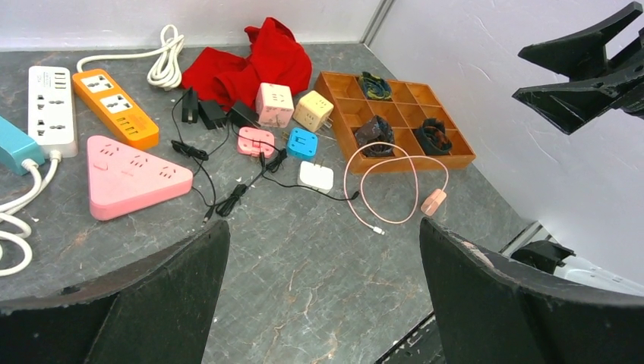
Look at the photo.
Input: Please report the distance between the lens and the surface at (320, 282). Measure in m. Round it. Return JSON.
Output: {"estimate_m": 0.50}
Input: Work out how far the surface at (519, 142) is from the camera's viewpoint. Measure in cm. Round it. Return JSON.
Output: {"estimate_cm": 80}
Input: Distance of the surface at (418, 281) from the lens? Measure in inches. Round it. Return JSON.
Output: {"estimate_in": 23}
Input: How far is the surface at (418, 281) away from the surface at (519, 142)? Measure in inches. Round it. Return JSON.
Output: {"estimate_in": 19}
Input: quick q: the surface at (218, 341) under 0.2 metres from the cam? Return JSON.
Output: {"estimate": false}
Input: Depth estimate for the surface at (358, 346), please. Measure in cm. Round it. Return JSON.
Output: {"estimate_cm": 47}
